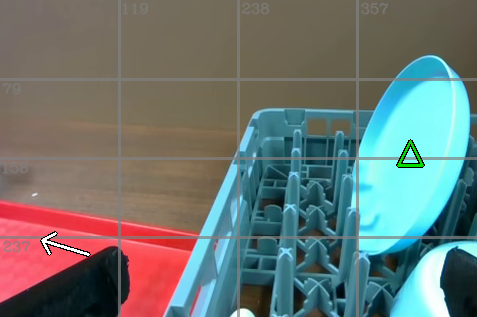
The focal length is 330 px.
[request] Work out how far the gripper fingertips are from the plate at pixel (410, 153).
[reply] 263 millimeters
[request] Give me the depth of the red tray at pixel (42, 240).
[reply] 369 millimeters
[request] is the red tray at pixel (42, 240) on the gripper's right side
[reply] No
